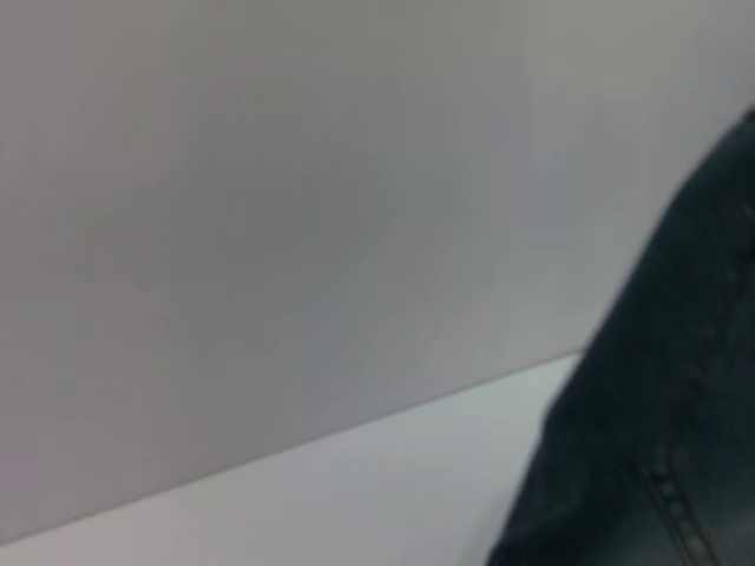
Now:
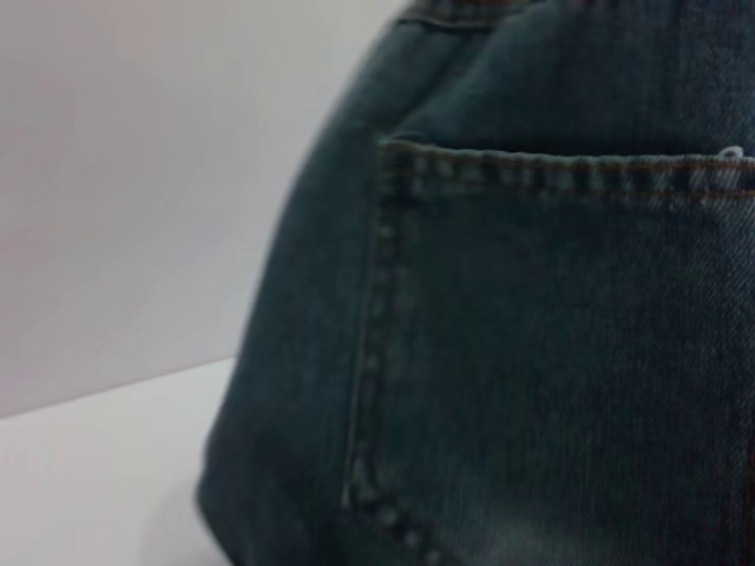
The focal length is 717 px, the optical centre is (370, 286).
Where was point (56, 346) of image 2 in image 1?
[307, 389]
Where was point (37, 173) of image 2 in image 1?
[295, 239]
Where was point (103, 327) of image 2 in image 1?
[343, 371]
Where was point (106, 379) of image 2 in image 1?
[346, 418]
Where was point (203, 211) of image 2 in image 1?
[422, 260]
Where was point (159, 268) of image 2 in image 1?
[387, 315]
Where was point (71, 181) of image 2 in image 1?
[320, 243]
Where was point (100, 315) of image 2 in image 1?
[341, 360]
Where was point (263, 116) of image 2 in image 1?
[473, 167]
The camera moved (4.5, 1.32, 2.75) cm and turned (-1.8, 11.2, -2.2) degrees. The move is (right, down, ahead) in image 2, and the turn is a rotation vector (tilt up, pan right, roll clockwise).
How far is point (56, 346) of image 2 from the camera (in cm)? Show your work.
Match in image 1: (307, 389)
Lens distortion: small
Corrected for the turn = (307, 389) rotated by (1.8, -11.2, 2.2) degrees = (158, 364)
Disparity in x = 158 - 56 = 102 px
Pixels from centre = 158 - 370 = -212 px
Depth = (focal length · move right - pixels from centre · move ahead) / disparity = (717 · 4.5 - (-212) · 2.75) / 102 = (3226.5 - (-583)) / 102 = 3809.5 / 102 = 37.3 cm
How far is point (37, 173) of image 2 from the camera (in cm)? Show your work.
Match in image 1: (295, 239)
Lens distortion: small
Corrected for the turn = (295, 239) rotated by (1.8, -11.2, 2.2) degrees = (150, 208)
Disparity in x = 150 - 37 = 113 px
Pixels from centre = 150 - 370 = -220 px
Depth = (focal length · move right - pixels from centre · move ahead) / disparity = (717 · 4.5 - (-220) · 2.75) / 113 = (3226.5 - (-605)) / 113 = 3831.5 / 113 = 33.9 cm
